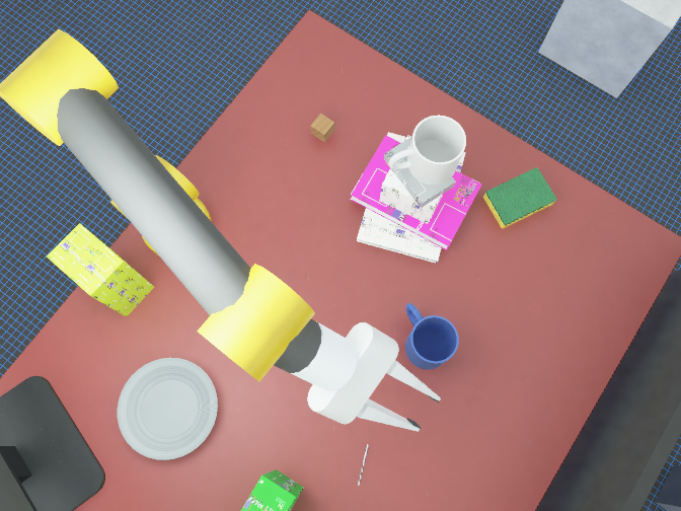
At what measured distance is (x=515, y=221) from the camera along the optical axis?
1.144m

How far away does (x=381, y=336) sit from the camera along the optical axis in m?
0.816

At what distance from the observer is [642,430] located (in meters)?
0.959

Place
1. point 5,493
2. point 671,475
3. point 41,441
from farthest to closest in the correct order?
point 671,475, point 41,441, point 5,493

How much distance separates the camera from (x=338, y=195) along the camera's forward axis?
1.172 meters

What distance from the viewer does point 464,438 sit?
3.463ft

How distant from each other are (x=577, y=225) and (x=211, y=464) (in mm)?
747

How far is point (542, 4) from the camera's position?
235.1cm

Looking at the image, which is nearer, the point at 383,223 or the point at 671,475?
the point at 383,223

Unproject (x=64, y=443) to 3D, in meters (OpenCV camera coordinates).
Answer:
(-0.439, 0.299, 1.045)

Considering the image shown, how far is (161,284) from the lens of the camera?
1127mm

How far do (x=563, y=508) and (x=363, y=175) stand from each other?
0.646 meters

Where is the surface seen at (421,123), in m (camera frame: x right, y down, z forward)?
(0.120, -0.197, 0.969)

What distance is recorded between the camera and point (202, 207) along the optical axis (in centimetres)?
112.8

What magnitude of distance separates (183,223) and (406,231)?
511 mm

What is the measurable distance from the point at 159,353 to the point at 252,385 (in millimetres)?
166

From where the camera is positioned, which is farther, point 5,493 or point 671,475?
point 671,475
